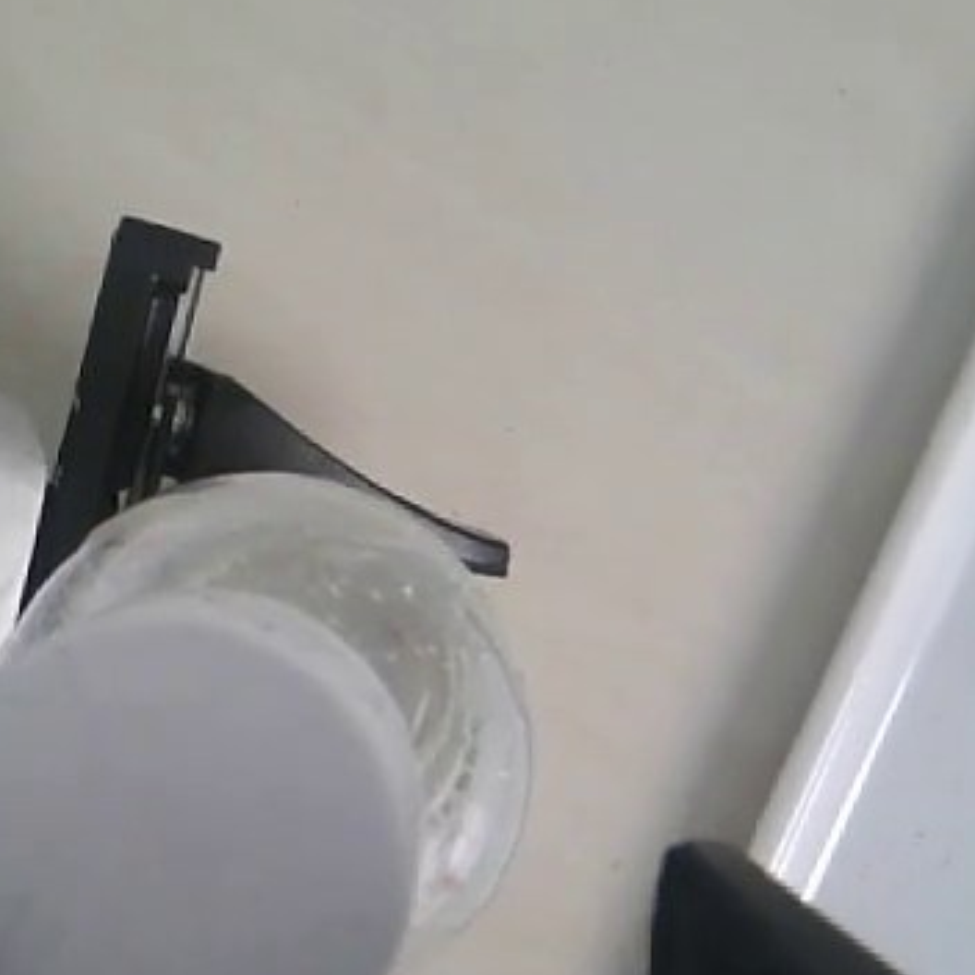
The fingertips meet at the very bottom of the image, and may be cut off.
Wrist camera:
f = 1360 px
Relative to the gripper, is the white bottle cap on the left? Yes.
